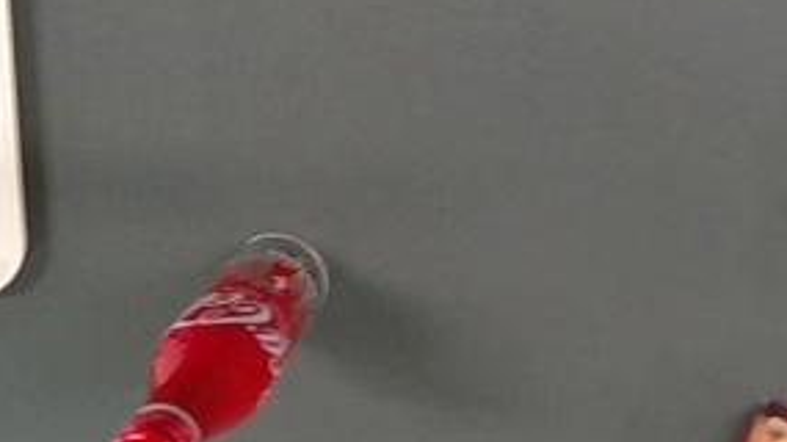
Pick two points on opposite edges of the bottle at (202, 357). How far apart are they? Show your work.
Real size: about 5.0 cm
Opposite edges: (164, 334), (264, 394)
Size in the image = sqrt((264 - 164)^2 + (394 - 334)^2) = 117 px
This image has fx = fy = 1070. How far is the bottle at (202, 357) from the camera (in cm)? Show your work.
Distance from the camera = focal length * real size / size in the image = 1070 * 5.0 / 117 = 45.7 cm
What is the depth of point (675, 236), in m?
0.55
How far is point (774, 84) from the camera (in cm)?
53.2
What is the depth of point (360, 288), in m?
0.57
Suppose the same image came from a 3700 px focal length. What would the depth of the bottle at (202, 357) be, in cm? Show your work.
Distance from the camera = focal length * real size / size in the image = 3700 * 5.0 / 117 = 158.1 cm
